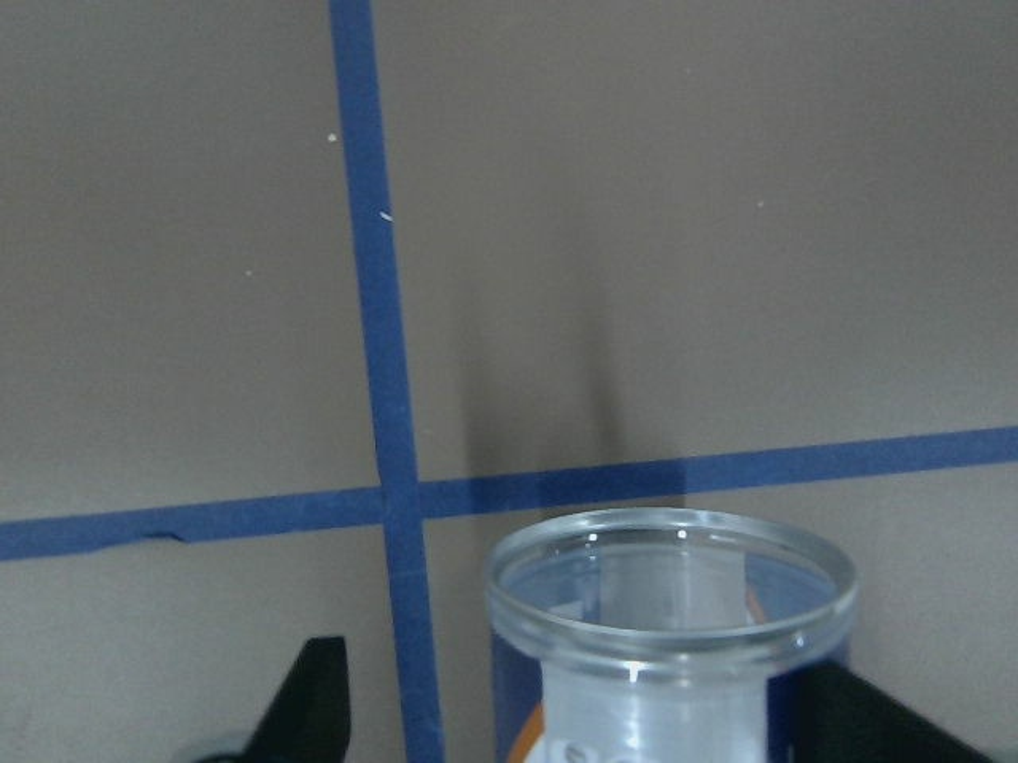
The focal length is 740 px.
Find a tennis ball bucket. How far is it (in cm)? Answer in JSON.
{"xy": [656, 650], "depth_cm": 14.3}
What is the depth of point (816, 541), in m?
0.201
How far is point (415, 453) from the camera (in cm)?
19.0
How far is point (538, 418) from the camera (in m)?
0.191
